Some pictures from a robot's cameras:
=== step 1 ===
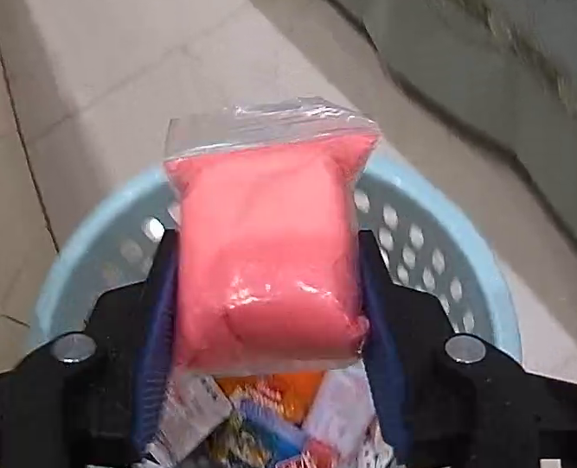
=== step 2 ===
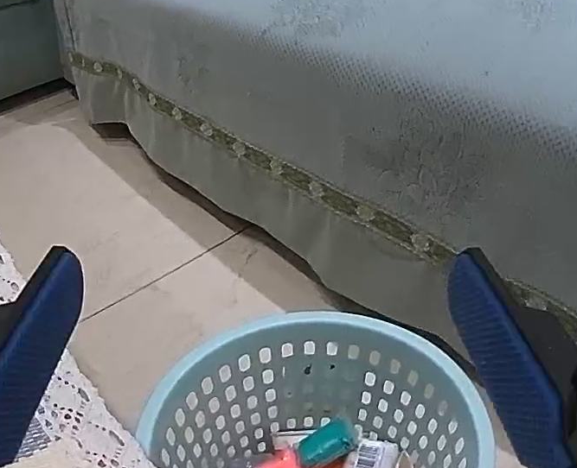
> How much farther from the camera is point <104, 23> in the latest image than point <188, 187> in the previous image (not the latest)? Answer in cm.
85.7 centimetres
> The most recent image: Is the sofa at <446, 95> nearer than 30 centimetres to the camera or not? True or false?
false
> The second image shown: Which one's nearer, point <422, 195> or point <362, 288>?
point <422, 195>
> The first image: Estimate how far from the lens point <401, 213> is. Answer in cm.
roughly 31.5 centimetres
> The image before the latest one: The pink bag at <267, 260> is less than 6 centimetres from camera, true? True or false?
false
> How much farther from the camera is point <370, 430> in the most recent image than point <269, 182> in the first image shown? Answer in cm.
42.0 centimetres
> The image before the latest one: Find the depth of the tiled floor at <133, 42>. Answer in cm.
roughly 72.0 centimetres
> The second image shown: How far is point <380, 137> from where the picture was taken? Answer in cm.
roughly 59.7 centimetres
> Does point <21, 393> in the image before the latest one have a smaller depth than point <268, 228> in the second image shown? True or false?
true
